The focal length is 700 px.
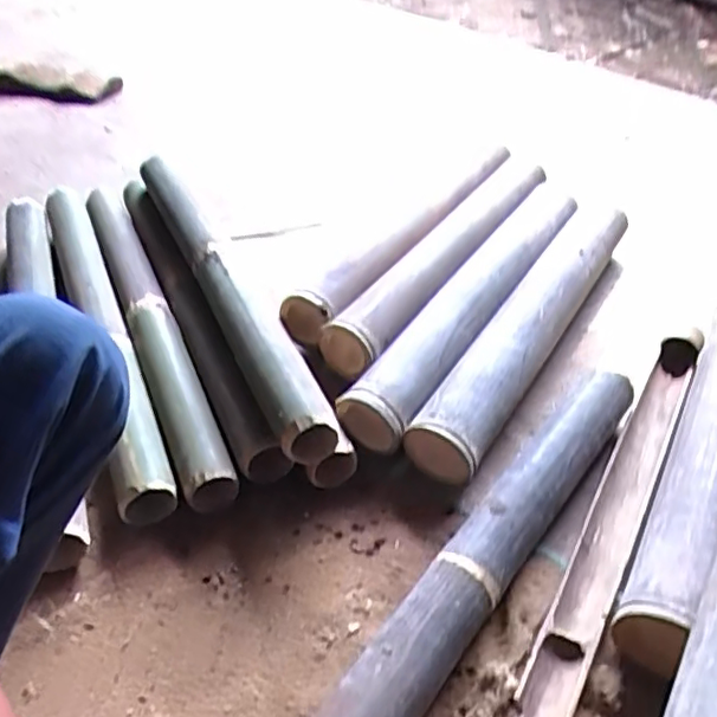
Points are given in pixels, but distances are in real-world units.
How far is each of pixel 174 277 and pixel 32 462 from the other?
1.837ft

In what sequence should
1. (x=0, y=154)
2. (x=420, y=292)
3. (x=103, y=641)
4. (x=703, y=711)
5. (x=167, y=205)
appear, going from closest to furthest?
1. (x=703, y=711)
2. (x=103, y=641)
3. (x=420, y=292)
4. (x=167, y=205)
5. (x=0, y=154)

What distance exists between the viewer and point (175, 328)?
85.3 centimetres

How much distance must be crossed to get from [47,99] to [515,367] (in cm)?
122.4

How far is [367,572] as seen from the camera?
25.62 inches

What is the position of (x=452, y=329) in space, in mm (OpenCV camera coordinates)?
(107, -33, 795)

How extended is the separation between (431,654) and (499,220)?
2.172 feet

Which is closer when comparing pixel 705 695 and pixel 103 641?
pixel 705 695

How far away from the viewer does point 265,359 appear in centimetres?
70.2

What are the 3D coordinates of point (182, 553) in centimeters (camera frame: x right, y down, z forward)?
(-16.9, 18.7, 67.1)

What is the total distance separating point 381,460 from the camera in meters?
0.735

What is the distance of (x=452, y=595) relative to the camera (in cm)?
56.6

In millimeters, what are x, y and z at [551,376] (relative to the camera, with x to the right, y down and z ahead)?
(234, 22, 843)

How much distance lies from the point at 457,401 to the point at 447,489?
0.292ft

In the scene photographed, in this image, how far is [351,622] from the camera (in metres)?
0.611

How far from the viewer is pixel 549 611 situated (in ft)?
1.983

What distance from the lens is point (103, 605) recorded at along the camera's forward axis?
2.061 ft

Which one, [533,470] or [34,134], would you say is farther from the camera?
[34,134]

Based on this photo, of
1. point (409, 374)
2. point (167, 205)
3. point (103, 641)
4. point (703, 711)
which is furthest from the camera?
point (167, 205)

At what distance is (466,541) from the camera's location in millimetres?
614

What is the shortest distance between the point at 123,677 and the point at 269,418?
0.828 ft

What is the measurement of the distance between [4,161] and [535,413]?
1.084 m

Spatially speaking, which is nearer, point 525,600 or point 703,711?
point 703,711
